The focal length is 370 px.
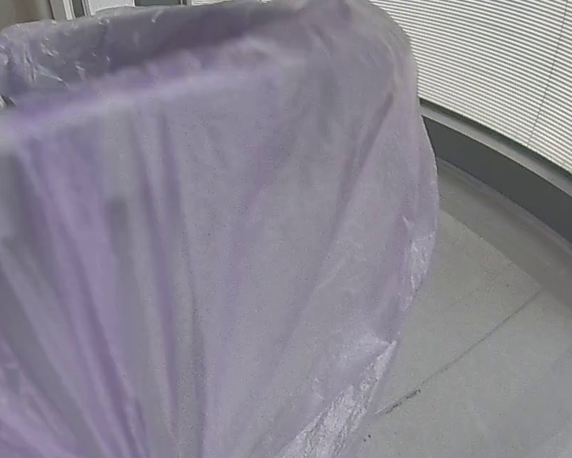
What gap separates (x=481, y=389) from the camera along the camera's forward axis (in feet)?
0.924

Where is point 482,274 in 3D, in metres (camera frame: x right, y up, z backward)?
(0.218, -0.039, -0.409)

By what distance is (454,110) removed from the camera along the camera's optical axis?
67.5 centimetres

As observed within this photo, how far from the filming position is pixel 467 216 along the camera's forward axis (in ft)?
1.683

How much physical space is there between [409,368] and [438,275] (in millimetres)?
134

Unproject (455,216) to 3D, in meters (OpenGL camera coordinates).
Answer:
(0.225, 0.025, -0.507)

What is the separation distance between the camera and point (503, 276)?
413 millimetres

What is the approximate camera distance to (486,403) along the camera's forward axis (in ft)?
0.889

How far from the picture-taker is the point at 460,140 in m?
0.606

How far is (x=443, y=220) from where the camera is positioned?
0.491m

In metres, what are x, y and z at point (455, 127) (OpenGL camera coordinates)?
(0.276, 0.172, -0.624)

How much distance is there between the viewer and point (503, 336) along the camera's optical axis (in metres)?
0.334

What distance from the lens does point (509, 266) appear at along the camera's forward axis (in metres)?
0.429
